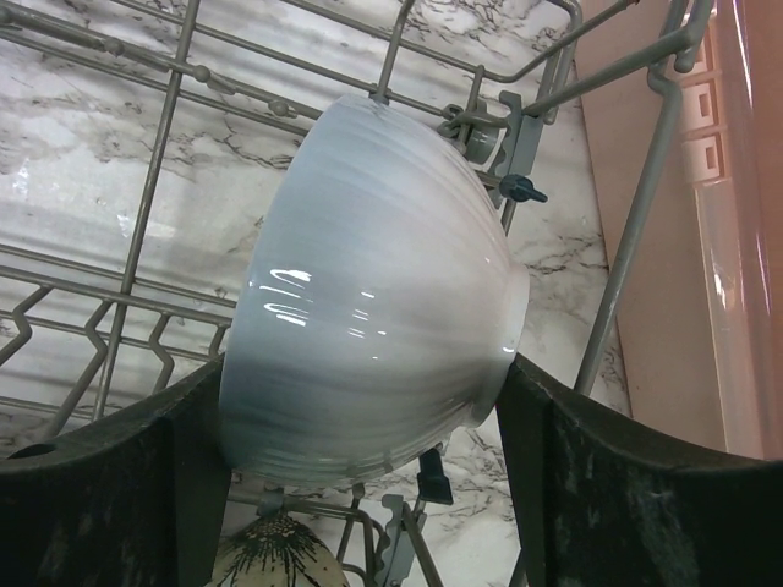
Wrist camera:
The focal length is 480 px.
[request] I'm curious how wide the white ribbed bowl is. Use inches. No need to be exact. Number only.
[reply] 3
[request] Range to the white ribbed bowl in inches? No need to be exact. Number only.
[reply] 4
